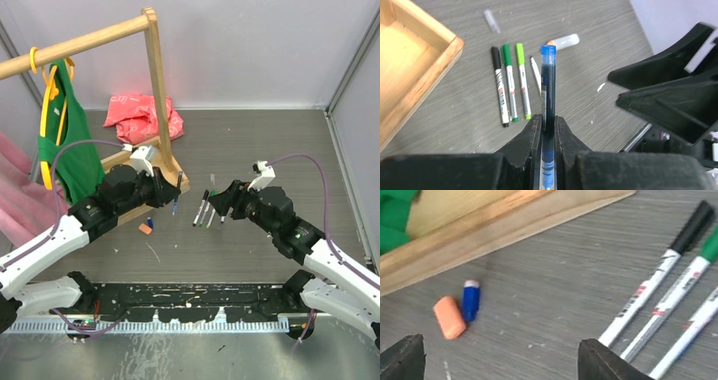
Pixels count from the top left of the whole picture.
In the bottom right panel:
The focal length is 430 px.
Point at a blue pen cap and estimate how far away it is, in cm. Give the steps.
Pixel: (471, 299)
Edge pixels: (468, 322), (472, 280)
Size in the image = sqrt((472 - 468)^2 + (322 - 280)^2) = 42 px
Real size ≈ 4.1 cm
Distance from the camera = focal length * real size / size in the image = 430 * 4.1 / 42 = 42.0 cm
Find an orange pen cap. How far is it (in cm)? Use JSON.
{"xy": [449, 318], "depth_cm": 41.9}
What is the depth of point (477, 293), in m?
0.421
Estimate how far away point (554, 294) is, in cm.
37.2
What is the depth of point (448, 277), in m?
0.458
